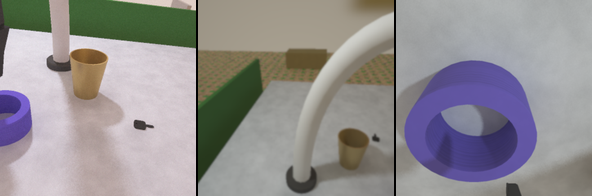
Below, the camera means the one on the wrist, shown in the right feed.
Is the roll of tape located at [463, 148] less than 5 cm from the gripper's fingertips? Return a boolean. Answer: false
